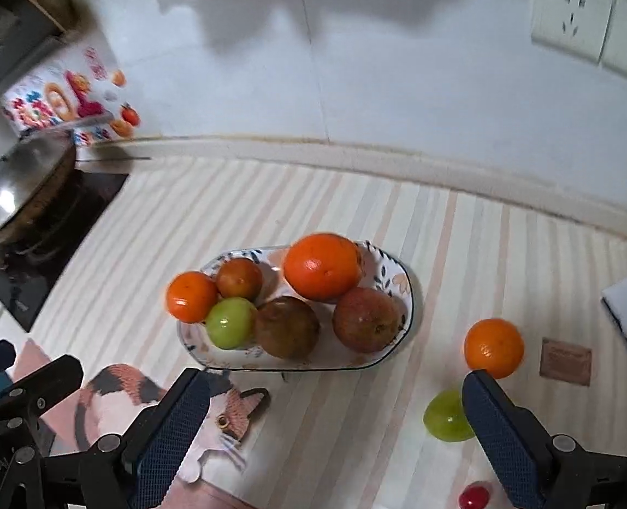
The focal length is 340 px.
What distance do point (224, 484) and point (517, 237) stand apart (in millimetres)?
481

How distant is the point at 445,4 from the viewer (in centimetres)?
27.4

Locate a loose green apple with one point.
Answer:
[444, 418]

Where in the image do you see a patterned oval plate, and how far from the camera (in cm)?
(406, 285), 36.5 cm

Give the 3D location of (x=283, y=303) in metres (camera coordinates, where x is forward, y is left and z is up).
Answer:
(0.337, 0.030, -0.049)

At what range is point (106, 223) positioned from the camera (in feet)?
1.916

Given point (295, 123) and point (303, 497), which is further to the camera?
point (295, 123)

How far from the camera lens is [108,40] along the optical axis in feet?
1.464

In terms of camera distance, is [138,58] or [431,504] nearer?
[431,504]

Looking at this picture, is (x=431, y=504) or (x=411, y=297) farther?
(x=411, y=297)

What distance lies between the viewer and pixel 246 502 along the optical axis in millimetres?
275

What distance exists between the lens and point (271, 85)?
0.462 metres

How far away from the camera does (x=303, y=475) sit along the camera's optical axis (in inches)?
11.29

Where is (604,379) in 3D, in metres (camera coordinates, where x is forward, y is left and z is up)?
(0.268, -0.346, -0.142)

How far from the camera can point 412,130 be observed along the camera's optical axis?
1.449ft

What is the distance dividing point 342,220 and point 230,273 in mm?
180

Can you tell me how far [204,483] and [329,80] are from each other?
522 mm

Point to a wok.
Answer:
(18,193)

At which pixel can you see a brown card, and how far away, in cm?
[565, 357], 29.9 cm

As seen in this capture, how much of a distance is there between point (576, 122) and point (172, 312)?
54.9cm

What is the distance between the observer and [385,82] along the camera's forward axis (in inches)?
15.49
